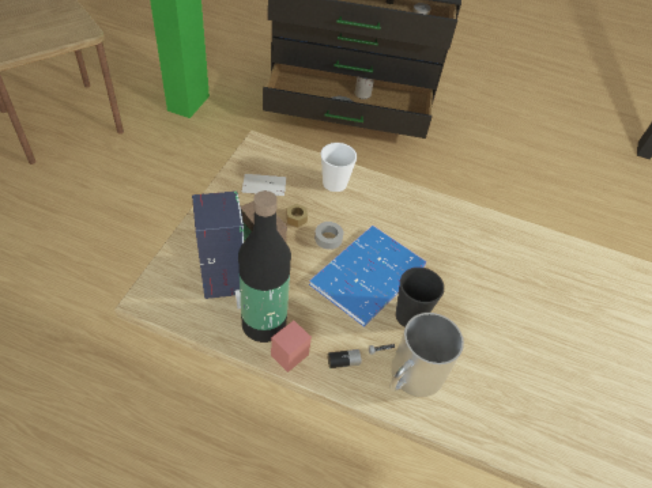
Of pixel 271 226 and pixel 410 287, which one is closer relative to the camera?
pixel 271 226

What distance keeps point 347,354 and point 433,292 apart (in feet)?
0.587

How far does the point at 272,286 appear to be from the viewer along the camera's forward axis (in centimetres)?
81.8

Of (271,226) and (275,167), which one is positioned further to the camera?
(275,167)

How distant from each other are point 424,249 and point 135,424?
3.558 feet

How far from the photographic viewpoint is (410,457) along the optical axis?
66.52 inches

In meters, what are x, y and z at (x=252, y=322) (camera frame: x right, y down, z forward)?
(-0.116, 0.125, 0.897)

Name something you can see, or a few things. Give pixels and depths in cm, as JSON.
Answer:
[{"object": "book", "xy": [365, 275], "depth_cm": 103.0}, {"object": "battery", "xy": [343, 358], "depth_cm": 90.5}, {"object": "cup", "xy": [421, 290], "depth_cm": 97.8}]

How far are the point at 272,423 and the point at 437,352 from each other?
3.043 feet

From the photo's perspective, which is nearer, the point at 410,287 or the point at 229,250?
the point at 229,250

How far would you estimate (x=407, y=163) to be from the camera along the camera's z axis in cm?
251.3

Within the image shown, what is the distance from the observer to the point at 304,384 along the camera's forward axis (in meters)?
0.897

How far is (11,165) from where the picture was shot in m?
2.299

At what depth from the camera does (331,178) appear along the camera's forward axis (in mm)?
1141

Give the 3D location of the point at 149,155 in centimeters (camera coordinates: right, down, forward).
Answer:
(-74.6, -37.3, 240.4)

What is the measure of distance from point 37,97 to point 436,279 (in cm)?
233.2

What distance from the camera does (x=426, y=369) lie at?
32.75 inches

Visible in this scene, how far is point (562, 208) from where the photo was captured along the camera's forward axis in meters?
2.421
